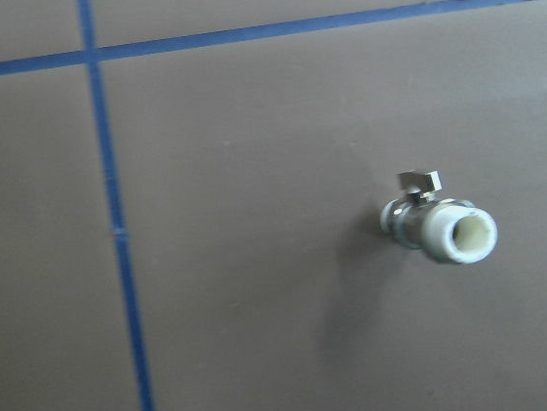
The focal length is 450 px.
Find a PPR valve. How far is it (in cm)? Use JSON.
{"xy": [454, 232], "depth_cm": 27.5}
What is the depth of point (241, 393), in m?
0.35
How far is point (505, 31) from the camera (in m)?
0.37
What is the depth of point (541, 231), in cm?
37.7
